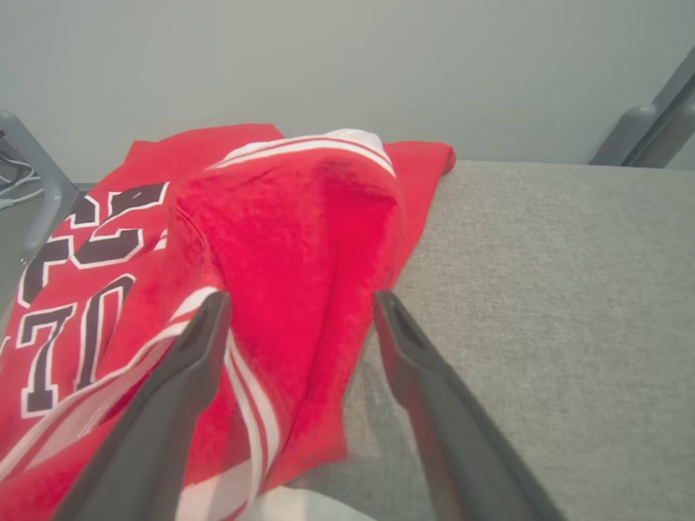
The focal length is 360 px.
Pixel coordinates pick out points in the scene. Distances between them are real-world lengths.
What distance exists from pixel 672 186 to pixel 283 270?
28.7 centimetres

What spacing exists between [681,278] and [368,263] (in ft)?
0.607

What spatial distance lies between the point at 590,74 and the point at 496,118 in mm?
114

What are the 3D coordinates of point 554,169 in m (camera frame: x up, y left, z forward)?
(0.065, -0.147, 0.269)

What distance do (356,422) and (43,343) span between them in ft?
0.439

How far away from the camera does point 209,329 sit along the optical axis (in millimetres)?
85

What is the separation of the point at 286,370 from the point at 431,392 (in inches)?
2.64

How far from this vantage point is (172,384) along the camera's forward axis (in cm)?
6.9

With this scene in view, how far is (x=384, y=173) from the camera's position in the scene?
143mm

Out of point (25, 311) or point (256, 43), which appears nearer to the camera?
point (25, 311)

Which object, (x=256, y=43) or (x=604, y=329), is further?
(x=256, y=43)

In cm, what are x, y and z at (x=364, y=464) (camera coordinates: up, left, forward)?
(-8.1, -0.7, 14.5)

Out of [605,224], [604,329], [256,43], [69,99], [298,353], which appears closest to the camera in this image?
[298,353]

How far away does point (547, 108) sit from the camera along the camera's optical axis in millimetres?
506

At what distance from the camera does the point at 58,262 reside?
0.520ft

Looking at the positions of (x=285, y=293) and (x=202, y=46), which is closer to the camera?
(x=285, y=293)

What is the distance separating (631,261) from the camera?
21.3 centimetres

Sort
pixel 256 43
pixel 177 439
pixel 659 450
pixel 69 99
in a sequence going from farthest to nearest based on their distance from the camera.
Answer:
1. pixel 69 99
2. pixel 256 43
3. pixel 659 450
4. pixel 177 439

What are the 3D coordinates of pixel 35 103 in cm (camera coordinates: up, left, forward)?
(24.6, 48.8, 49.3)

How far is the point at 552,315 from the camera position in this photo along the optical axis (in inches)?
7.42

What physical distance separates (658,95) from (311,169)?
57.8cm

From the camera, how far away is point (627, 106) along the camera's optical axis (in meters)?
0.500

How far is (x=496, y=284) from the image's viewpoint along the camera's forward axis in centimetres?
19.8
